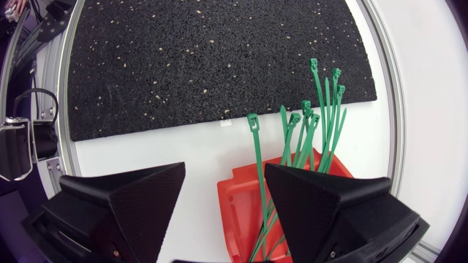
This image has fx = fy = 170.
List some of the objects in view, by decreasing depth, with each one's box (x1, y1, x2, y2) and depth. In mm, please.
1. red plastic bin: [217, 149, 353, 263], 225 mm
2. black speckled rubber mat: [68, 0, 377, 141], 203 mm
3. green cable tie: [319, 85, 345, 173], 164 mm
4. green cable tie: [310, 58, 326, 148], 152 mm
5. green cable tie: [295, 114, 320, 169], 151 mm
6. green cable tie: [319, 68, 341, 169], 142 mm
7. green cable tie: [280, 105, 291, 166], 136 mm
8. green cable tie: [247, 113, 268, 259], 133 mm
9. green cable tie: [281, 113, 301, 165], 131 mm

